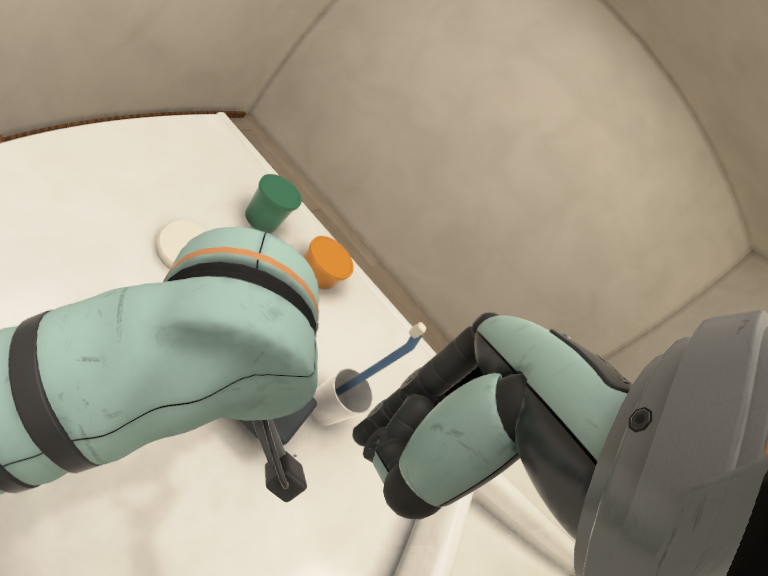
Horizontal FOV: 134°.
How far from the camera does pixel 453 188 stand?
6.822ft

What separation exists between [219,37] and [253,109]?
3.014 feet

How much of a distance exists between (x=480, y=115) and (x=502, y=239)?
0.833m

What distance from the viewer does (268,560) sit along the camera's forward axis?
288 mm

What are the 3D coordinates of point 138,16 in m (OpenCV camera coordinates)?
(-1.190, -1.316, 0.874)

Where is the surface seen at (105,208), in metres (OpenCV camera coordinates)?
(-0.442, -0.126, 0.379)

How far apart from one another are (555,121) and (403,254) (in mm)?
1414

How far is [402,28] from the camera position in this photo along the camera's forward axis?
5.654 feet

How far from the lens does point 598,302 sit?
199.2cm

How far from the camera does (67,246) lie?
306 millimetres

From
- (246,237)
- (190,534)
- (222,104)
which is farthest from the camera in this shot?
(222,104)

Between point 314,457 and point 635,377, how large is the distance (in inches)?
87.94

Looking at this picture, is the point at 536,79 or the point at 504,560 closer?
the point at 504,560

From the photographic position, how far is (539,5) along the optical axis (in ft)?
4.451

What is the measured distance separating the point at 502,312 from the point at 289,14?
8.633 ft

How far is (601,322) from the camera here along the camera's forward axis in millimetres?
2033

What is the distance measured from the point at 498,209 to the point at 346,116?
124.5cm

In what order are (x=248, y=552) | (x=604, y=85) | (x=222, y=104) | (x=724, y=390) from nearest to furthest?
(x=724, y=390) → (x=248, y=552) → (x=604, y=85) → (x=222, y=104)

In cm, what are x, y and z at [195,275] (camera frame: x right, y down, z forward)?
(-7.0, -0.5, 10.9)

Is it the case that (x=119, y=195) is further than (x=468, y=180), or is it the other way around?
(x=468, y=180)

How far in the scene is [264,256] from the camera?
123 millimetres

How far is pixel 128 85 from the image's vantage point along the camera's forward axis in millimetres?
1195

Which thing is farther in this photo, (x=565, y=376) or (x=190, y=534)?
(x=190, y=534)
